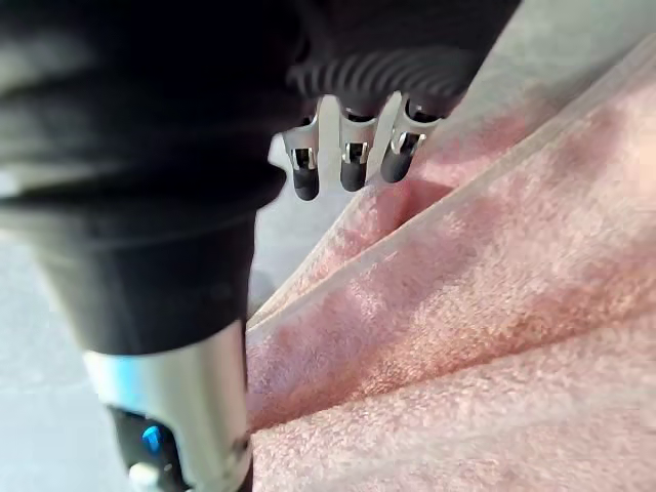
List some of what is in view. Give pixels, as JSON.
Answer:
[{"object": "cloth", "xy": [482, 277]}]

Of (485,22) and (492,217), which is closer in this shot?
(485,22)

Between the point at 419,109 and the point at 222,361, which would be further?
the point at 419,109

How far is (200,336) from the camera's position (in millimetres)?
67

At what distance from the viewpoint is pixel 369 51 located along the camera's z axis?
0.062m

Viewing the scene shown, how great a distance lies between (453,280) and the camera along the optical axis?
134 mm

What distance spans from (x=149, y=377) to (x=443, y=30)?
9.3 cm

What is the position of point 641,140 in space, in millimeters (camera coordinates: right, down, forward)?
(138, -51, 130)

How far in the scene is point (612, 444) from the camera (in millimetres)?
106

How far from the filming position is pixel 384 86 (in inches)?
2.88

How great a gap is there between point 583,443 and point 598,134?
0.129m

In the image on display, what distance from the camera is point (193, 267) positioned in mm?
60

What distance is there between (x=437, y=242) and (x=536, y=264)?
39mm

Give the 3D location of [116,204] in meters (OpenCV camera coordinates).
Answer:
(-0.033, -0.009, 0.050)

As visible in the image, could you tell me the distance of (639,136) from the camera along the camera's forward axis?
0.130 meters

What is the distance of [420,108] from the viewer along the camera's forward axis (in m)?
0.099

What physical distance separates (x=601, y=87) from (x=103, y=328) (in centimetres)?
21.8

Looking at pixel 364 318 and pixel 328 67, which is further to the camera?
pixel 364 318
